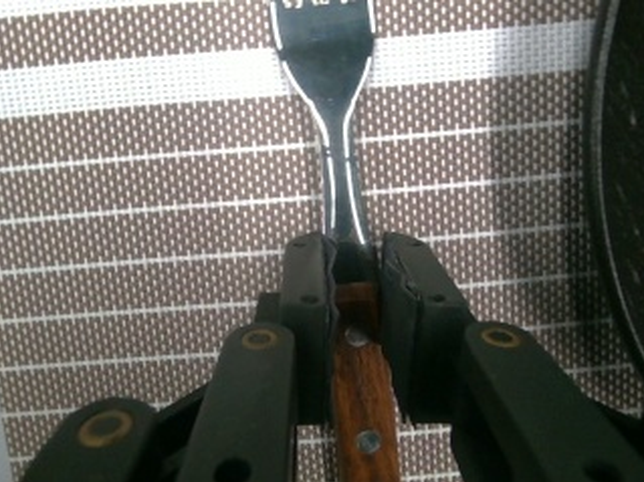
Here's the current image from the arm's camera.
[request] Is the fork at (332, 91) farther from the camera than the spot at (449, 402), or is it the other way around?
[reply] I'd go with the fork at (332, 91).
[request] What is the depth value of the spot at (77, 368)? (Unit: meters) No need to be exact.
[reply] Looks like 0.11 m.
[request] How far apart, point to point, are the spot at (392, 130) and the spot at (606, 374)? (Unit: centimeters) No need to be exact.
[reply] ~9 cm
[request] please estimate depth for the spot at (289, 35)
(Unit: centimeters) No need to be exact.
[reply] Maybe 10 cm.
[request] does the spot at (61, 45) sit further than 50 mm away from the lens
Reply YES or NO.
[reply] YES
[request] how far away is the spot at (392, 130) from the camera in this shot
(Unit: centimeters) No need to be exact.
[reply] Depth: 11 cm.
